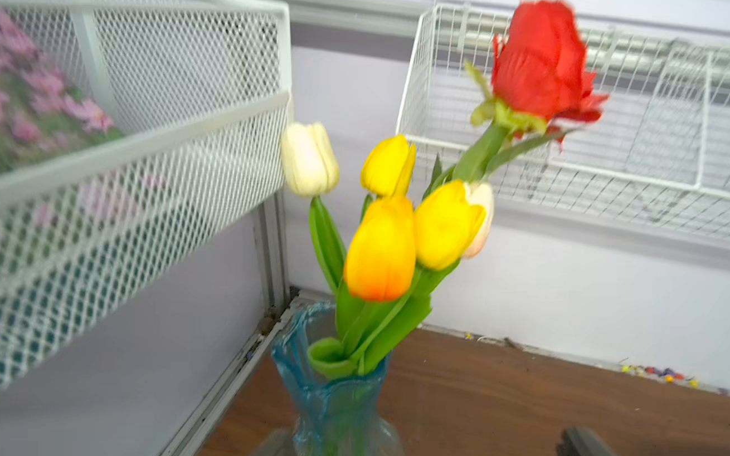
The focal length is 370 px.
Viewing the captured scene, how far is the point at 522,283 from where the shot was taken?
0.52m

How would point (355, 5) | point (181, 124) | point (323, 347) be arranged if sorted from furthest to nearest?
1. point (355, 5)
2. point (323, 347)
3. point (181, 124)

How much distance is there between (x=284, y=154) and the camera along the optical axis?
0.24 metres

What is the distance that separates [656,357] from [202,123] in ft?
2.06

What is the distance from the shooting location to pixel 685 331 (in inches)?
18.23

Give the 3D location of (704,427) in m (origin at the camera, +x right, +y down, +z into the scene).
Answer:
(0.424, 0.235, 0.403)

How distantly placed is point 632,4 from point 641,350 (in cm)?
43.4

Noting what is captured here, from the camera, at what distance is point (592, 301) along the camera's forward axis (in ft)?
1.63

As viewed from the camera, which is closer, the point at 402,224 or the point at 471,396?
the point at 402,224

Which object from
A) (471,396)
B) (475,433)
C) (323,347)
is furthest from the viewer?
(471,396)

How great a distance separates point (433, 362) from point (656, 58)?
16.01 inches

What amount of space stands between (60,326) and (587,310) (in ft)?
1.85

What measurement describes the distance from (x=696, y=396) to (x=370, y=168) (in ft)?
1.79

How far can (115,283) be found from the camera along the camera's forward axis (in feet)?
0.53

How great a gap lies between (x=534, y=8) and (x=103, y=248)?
0.21 meters

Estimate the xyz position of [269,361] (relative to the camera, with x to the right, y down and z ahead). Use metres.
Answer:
(-0.117, 0.161, 0.506)

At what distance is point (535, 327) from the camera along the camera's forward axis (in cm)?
53.6

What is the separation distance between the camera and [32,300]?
0.14 m

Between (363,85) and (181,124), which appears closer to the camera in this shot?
(181,124)

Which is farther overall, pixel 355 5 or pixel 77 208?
pixel 355 5

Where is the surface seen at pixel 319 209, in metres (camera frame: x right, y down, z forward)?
(-0.028, -0.011, 0.254)

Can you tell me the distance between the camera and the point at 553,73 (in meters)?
0.18

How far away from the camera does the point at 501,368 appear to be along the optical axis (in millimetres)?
489
